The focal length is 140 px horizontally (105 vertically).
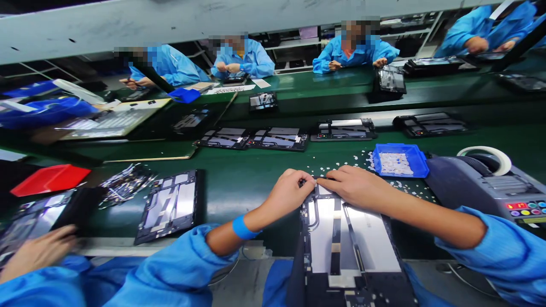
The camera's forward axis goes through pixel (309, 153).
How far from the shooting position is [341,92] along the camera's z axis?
32.02 inches

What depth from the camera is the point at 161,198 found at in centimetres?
44.2

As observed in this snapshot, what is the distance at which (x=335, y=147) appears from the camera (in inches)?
20.96

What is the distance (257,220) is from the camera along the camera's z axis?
0.767 ft

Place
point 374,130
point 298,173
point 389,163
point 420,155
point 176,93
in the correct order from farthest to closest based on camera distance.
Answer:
point 176,93 → point 374,130 → point 389,163 → point 420,155 → point 298,173

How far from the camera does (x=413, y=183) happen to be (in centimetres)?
41.7

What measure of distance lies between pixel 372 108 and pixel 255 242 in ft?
2.721

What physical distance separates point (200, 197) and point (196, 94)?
0.898m

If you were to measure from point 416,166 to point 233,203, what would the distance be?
59.7 centimetres

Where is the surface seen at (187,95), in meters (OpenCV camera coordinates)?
(-0.758, -0.481, 0.844)

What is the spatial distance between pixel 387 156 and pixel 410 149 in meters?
0.074

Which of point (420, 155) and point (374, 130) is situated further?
point (374, 130)

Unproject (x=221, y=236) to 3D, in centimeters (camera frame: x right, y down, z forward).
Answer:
(-14.5, 18.1, 22.4)

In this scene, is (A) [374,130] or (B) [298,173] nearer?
(B) [298,173]

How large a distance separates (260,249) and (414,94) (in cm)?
105.1

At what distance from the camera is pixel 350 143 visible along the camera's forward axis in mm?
538

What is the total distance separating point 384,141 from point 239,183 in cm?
58.0

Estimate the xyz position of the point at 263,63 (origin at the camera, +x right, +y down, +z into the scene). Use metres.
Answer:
(-0.334, -0.883, 1.007)

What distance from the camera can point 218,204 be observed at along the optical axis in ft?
1.425

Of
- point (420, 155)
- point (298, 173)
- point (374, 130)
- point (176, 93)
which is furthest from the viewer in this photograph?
point (176, 93)

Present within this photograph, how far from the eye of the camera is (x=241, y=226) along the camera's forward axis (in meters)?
0.234

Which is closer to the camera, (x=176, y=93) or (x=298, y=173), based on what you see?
(x=298, y=173)

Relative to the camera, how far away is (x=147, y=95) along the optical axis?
1.045 metres
